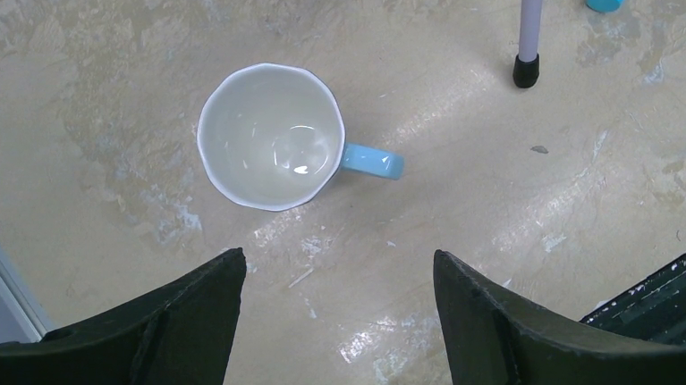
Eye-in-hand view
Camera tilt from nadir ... 4 deg
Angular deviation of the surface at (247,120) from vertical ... 9 deg
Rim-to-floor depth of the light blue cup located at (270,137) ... 103 millimeters
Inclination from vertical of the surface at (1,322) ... 40 deg
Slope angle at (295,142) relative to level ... 16 deg
